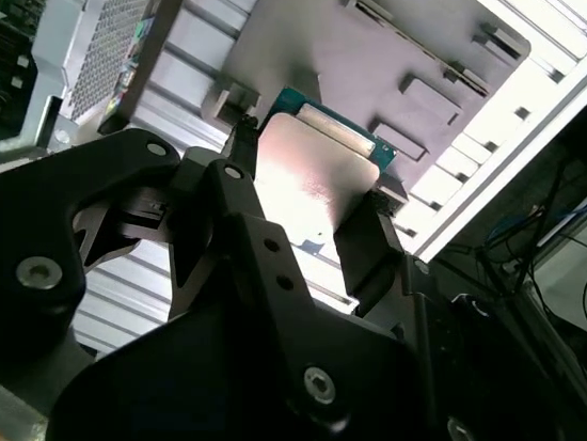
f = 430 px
In terms of distance to the camera, between pixel <72, 207> and pixel <239, 128> the larger belongs to pixel <239, 128>.
The straight-line distance between pixel <283, 142> and pixel <441, 178> is 33.5 cm.
Pixel <109, 324> lies at a distance from pixel <12, 141> of about 35.9 cm.
Seen from the camera, pixel <109, 324> lies further off than pixel <283, 142> by about 40.8 cm.
Between pixel <270, 332> and pixel <441, 178>, the one that comes first in depth is pixel <270, 332>.
